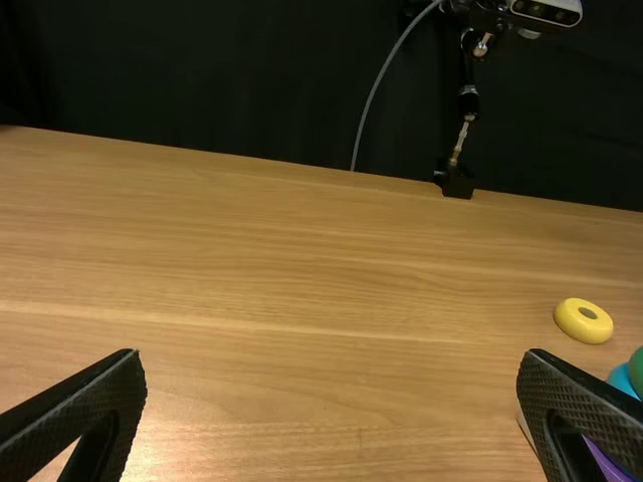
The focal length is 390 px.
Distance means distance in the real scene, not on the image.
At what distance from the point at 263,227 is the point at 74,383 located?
0.369 m

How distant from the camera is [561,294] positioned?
423mm

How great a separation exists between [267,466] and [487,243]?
38.3 cm

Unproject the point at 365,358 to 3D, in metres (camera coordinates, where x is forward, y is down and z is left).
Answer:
(0.300, 0.092, -0.031)

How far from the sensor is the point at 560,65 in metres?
0.650

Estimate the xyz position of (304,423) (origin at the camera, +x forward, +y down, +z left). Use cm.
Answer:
(24.6, 11.6, 1.2)

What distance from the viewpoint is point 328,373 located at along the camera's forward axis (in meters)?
0.283

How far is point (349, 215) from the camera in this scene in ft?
1.622

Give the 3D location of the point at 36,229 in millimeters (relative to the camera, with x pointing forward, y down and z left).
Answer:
(363, -9, 269)

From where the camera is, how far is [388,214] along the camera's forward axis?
516 millimetres

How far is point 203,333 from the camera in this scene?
0.293m

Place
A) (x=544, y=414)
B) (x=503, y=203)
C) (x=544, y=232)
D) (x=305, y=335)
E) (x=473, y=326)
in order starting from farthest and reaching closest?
1. (x=503, y=203)
2. (x=544, y=232)
3. (x=473, y=326)
4. (x=305, y=335)
5. (x=544, y=414)

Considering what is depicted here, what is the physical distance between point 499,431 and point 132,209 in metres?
0.396

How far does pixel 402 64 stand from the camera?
62.2 centimetres

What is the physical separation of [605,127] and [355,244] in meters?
0.577

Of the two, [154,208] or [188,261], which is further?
[154,208]

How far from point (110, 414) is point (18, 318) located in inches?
10.85

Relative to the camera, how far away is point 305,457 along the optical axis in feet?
0.749

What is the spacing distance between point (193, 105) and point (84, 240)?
1.176 feet

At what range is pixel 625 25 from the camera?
620 mm

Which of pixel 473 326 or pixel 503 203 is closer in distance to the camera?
pixel 473 326

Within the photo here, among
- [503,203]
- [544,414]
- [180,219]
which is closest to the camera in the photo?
[544,414]

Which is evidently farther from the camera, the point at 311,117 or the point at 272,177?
the point at 311,117
